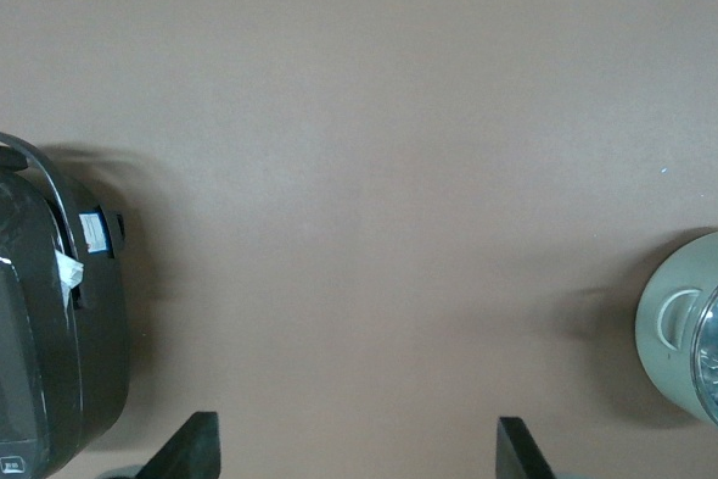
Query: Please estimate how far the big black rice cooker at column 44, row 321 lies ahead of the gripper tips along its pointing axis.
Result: About 11.6 in, forward only.
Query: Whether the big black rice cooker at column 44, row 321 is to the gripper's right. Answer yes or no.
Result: no
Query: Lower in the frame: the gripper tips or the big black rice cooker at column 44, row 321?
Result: The gripper tips are lower in the frame.
